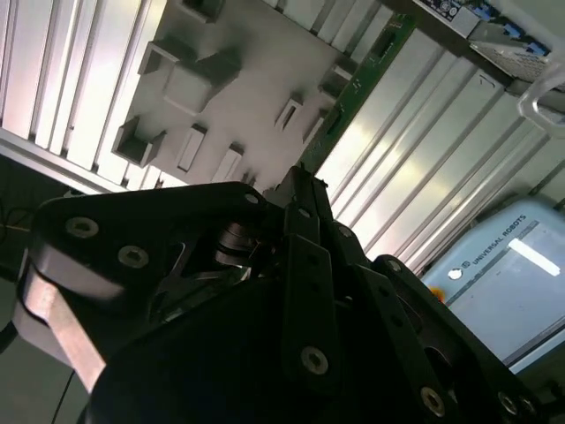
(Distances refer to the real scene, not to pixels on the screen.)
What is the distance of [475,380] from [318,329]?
1.90 inches

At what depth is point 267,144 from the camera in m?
0.399

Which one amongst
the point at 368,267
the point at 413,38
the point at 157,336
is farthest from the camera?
the point at 413,38

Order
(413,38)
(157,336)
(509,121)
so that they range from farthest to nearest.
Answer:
(509,121)
(413,38)
(157,336)

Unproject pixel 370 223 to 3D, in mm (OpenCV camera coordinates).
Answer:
(115, 18, 450)

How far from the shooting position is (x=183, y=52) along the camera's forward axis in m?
0.354

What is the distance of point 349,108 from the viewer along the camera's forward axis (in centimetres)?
16.7

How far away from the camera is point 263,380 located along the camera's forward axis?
0.064 m

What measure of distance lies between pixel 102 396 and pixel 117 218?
42mm

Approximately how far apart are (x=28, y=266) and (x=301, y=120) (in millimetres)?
338

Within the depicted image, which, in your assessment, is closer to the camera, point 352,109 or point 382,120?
point 352,109

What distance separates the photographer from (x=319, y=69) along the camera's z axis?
35.8cm

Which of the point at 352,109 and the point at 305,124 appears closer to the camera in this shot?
the point at 352,109

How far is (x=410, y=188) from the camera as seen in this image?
0.423 metres

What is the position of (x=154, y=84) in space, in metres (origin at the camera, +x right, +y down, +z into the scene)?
(-0.136, -0.134, 0.373)

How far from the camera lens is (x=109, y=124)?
40.9 cm

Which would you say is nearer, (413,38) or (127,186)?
(413,38)

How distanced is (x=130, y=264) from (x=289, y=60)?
0.329 m

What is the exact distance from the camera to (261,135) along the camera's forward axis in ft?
1.295

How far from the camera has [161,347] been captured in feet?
0.201

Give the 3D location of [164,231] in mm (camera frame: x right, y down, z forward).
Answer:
(-28, 5, 85)

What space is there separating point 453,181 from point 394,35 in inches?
11.84

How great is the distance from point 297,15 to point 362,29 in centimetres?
6.5
